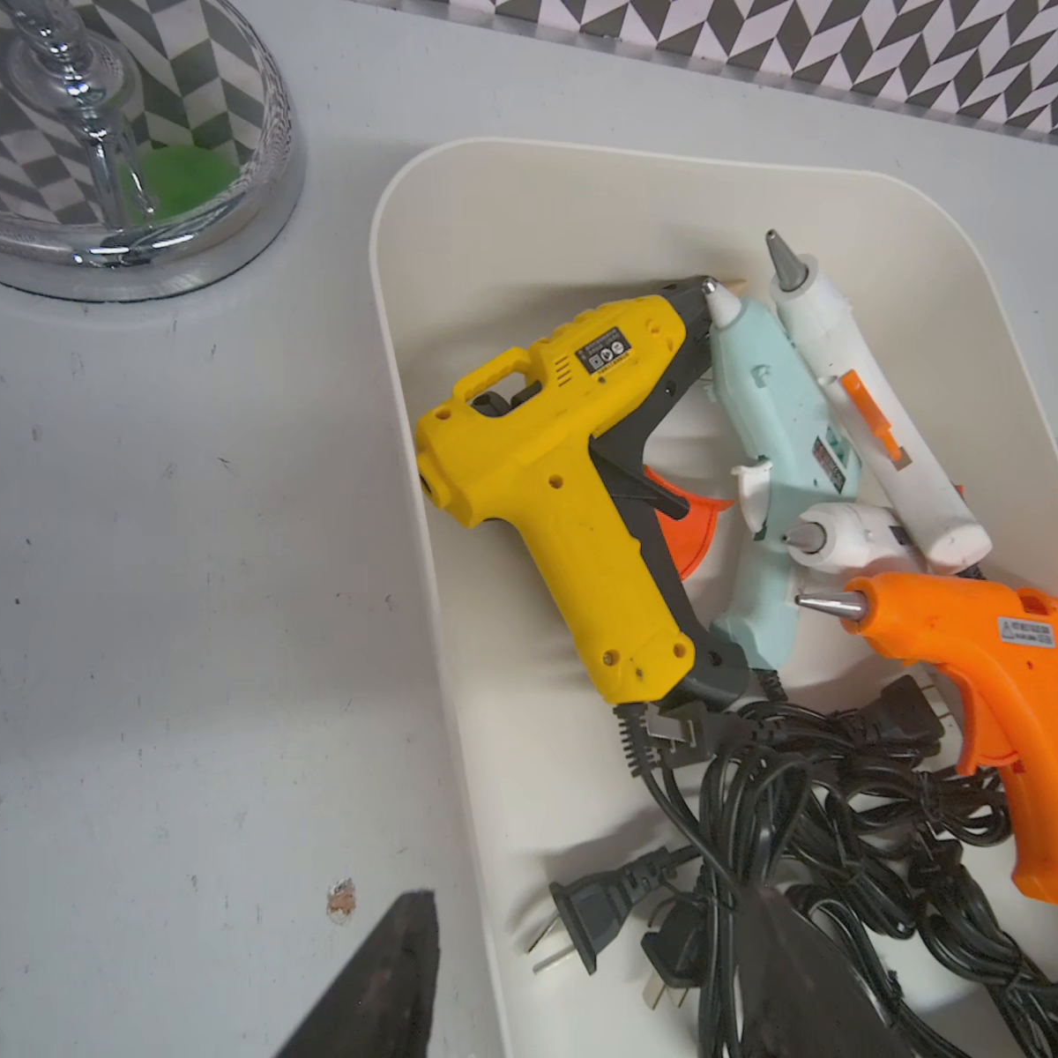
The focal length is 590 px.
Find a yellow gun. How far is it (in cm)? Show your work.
Location: (535, 460)
Opposite edges: (556, 330), (596, 686)
Apparent size = √((596 − 556)² + (686 − 330)²) = 358 px
Actual size ≈ 12.0 cm
Distance = focal length × actual size / apparent size = 590 × 12.0 / 358 = 19.8 cm
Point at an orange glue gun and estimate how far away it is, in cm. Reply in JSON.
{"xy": [999, 637], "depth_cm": 22.2}
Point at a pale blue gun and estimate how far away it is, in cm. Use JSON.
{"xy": [805, 468], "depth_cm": 24.5}
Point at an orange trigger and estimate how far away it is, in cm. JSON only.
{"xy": [688, 534], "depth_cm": 25.1}
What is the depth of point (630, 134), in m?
0.353
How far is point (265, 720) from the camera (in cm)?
20.4
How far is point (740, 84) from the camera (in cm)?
40.0
